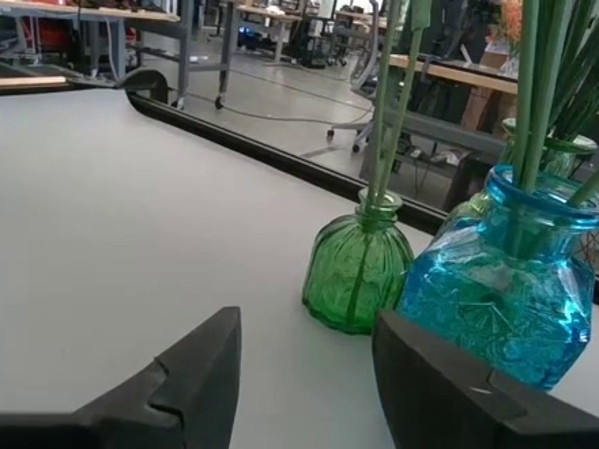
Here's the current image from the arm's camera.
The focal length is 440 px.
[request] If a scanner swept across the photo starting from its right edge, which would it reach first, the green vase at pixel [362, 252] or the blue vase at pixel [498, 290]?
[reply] The blue vase.
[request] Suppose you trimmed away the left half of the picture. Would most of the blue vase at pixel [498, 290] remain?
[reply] Yes.
